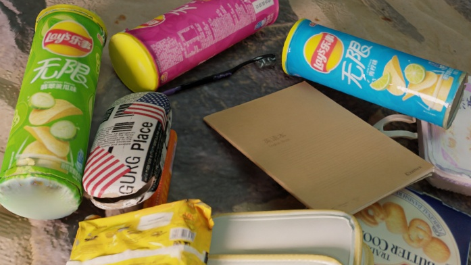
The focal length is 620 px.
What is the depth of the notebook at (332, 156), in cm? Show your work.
Edge pixels: (204, 118), (432, 170)
Actual span across the view ~ 25.1 cm
Span in the image = sqrt((432 - 204)**2 + (170 - 118)**2) = 234 px
Distance = focal length * actual span / span in the image = 620 * 25.1 / 234 = 66.5 cm
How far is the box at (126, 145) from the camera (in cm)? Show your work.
Edge pixels: (145, 91), (110, 215)
Actual span across the view ~ 12.3 cm
Span in the image = sqrt((145 - 110)**2 + (215 - 91)**2) = 129 px
Distance = focal length * actual span / span in the image = 620 * 12.3 / 129 = 59.1 cm
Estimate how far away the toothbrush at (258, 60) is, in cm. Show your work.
Edge pixels: (160, 92), (276, 58)
Actual span across the view ~ 14.0 cm
Span in the image = sqrt((276 - 160)**2 + (92 - 58)**2) = 121 px
Distance = focal length * actual span / span in the image = 620 * 14.0 / 121 = 71.7 cm
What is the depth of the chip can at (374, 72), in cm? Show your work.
Edge pixels: (283, 43), (459, 103)
Actual span across the view ~ 21.9 cm
Span in the image = sqrt((459 - 283)**2 + (103 - 43)**2) = 186 px
Distance = focal length * actual span / span in the image = 620 * 21.9 / 186 = 73.0 cm
